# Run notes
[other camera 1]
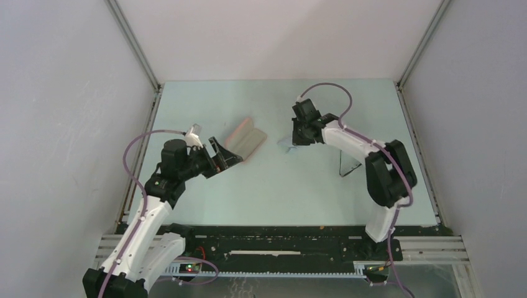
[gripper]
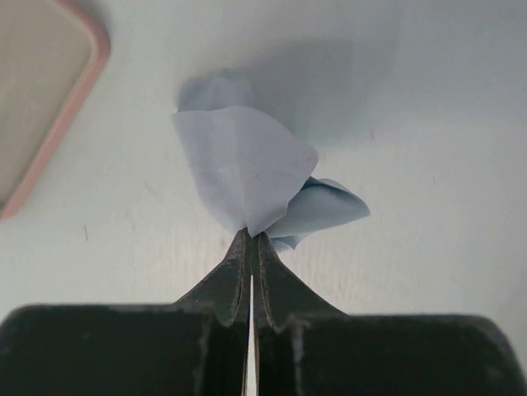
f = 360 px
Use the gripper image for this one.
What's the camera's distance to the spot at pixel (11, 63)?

about 22.4 centimetres

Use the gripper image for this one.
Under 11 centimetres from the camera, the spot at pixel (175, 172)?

no

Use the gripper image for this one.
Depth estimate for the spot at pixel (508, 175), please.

about 18.8 centimetres

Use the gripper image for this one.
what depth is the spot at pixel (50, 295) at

about 28.2 centimetres

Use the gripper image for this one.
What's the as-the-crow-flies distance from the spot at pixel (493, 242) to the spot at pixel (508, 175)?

about 3.9 centimetres

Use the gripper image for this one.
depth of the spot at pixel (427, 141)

about 19.1 centimetres

